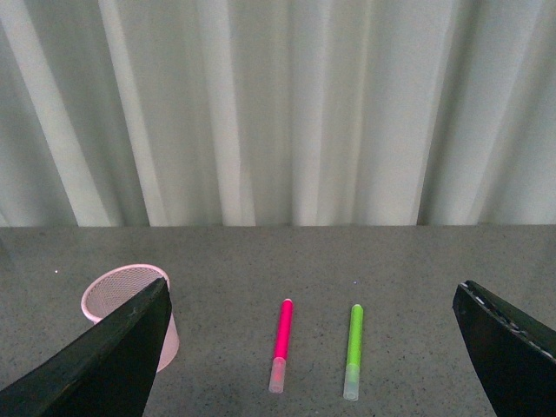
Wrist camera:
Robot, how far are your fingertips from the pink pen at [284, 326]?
359 millimetres
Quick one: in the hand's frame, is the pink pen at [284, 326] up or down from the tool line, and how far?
274 millimetres down
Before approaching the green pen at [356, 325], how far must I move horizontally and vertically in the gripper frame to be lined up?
91 millimetres right, 275 millimetres down
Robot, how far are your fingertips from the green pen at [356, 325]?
372 millimetres
